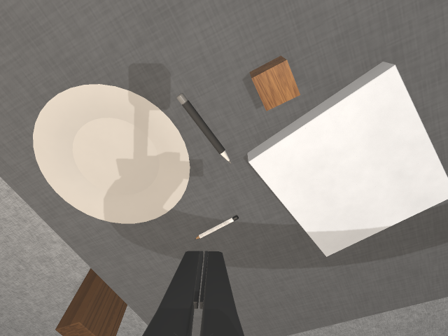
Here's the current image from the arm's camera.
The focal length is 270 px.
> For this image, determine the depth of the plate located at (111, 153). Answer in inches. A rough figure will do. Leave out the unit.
15
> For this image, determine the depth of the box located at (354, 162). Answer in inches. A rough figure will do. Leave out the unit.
14
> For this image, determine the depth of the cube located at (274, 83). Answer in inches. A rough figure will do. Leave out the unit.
12
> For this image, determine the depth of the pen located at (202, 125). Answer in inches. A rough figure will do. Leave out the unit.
14
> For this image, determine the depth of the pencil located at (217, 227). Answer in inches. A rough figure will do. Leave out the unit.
18
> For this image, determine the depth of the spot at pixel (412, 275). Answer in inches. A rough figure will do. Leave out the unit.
19
